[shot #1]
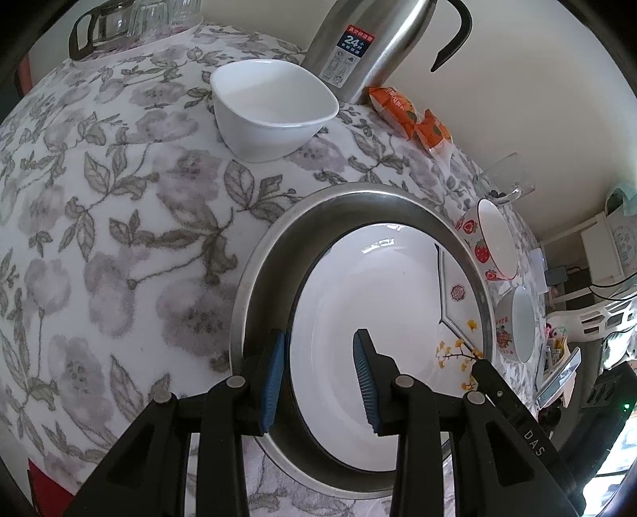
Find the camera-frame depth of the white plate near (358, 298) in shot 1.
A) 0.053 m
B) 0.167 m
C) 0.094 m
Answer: B
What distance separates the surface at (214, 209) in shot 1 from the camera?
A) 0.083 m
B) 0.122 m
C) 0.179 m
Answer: C
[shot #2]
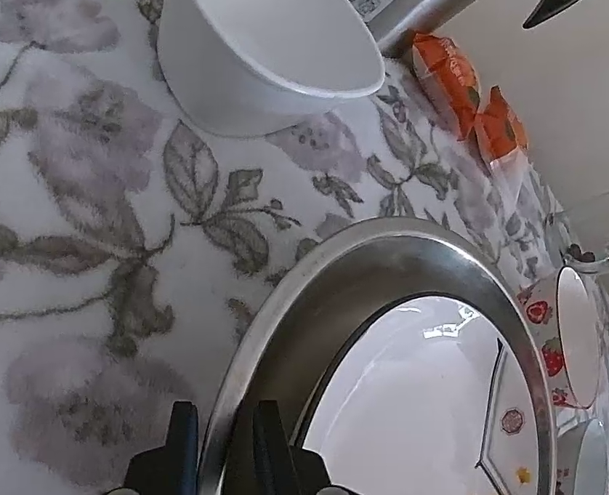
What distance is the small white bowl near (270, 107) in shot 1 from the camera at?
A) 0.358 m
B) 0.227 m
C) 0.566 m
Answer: B
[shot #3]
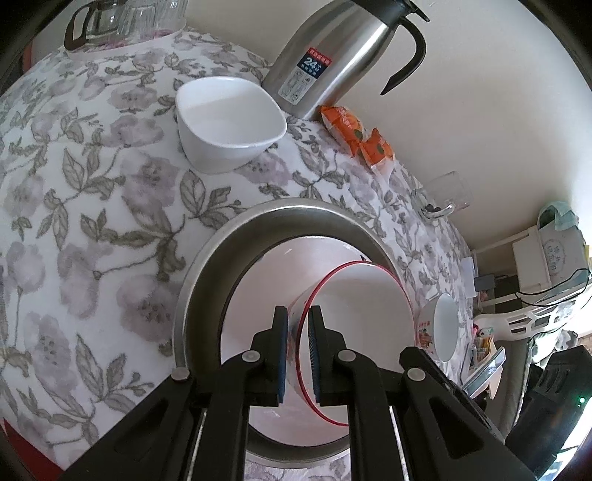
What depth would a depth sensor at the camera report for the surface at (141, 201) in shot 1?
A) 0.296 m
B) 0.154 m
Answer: B
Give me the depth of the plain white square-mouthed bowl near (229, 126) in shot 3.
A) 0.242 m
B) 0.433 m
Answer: A
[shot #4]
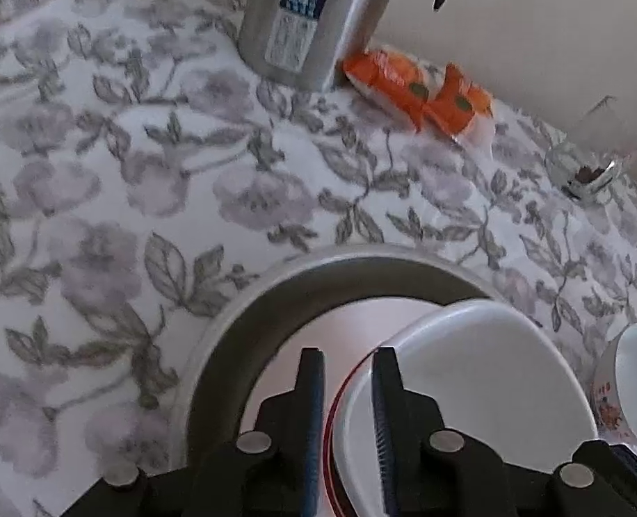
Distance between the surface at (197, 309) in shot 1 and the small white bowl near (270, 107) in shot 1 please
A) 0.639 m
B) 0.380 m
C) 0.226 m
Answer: C
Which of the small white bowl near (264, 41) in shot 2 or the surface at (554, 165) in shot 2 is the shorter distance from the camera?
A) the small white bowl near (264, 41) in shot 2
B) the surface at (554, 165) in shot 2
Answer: A
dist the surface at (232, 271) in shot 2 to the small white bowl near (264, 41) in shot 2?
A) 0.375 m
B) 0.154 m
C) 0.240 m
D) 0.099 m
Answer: B
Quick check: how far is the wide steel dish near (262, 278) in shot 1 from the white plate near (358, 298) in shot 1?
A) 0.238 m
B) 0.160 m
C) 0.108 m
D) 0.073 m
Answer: D
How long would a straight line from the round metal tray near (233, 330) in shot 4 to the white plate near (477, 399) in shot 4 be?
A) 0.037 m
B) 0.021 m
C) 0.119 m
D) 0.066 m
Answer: C
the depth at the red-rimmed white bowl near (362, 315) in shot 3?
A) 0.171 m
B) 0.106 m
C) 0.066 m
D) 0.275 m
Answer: A
